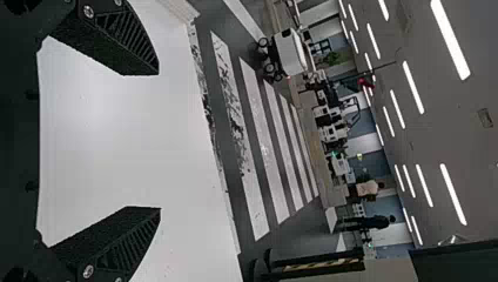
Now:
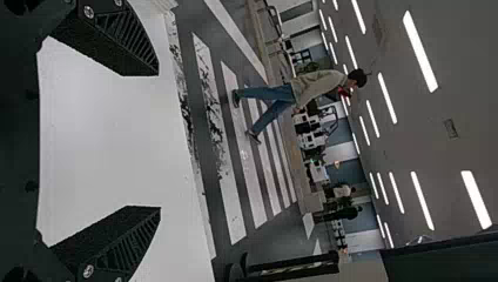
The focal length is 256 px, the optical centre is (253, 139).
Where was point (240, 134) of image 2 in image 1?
[260, 130]
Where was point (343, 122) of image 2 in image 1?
[366, 113]
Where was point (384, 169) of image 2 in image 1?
[410, 161]
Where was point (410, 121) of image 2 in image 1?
[439, 111]
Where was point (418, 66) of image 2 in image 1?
[448, 52]
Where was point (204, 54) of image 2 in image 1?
[223, 52]
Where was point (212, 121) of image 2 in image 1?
[232, 119]
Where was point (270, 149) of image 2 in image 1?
[291, 144]
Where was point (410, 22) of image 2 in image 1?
[437, 4]
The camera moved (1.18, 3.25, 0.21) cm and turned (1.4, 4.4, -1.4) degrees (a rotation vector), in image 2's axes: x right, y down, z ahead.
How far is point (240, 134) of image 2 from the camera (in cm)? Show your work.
In image 1: (260, 130)
Lens distortion: small
Corrected for the turn = (260, 130) rotated by (-1.4, -4.4, 1.4) degrees = (240, 136)
Parallax in y = 136 − 134 = 2 px, too small to triangulate
Estimated depth ≈ 342.1 cm
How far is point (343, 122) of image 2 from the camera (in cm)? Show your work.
In image 1: (366, 113)
Lens distortion: small
Corrected for the turn = (366, 113) rotated by (-1.4, -4.4, 1.4) degrees = (344, 122)
Parallax in x = 344 − 343 = 1 px, too small to triangulate
Estimated depth ≈ 1480.4 cm
